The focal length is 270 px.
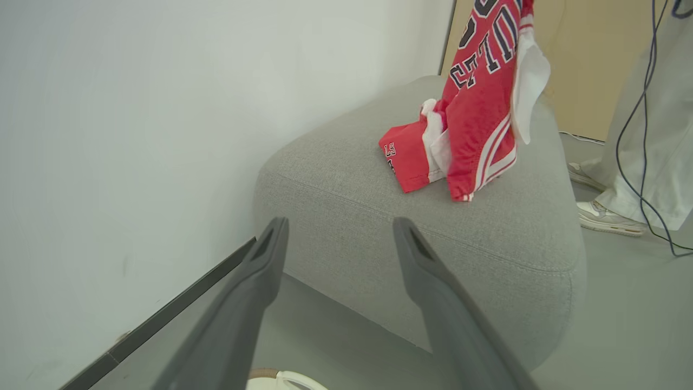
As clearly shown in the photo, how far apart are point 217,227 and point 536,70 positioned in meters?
0.619

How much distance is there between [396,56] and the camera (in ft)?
3.508

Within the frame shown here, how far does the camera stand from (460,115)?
32.7cm

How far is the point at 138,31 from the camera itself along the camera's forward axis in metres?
0.338

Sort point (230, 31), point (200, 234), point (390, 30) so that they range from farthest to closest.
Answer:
point (390, 30)
point (200, 234)
point (230, 31)

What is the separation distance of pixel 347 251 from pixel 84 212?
0.386 meters

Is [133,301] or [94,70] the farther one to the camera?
[133,301]

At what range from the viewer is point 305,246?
0.455 m

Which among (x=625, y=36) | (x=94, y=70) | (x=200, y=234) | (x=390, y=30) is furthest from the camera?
(x=625, y=36)

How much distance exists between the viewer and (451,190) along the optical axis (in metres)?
0.353

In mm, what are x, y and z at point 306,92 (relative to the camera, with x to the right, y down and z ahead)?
(-101, -243, 680)

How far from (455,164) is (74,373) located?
0.705 meters

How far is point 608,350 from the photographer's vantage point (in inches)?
20.14

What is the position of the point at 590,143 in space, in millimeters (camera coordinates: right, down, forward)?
(1267, -218, 1299)

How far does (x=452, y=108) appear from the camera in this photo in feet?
1.134

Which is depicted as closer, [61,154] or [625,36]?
[61,154]

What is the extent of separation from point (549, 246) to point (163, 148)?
0.577 metres

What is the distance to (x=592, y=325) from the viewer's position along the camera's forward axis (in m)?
0.562

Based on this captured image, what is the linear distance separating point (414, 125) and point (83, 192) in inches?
19.25

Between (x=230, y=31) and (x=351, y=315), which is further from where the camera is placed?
(x=351, y=315)

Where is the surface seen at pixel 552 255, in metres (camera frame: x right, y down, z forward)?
(0.248, 0.083, 0.305)

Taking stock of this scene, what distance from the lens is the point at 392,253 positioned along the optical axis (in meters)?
0.371

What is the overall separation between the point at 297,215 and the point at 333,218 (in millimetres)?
69
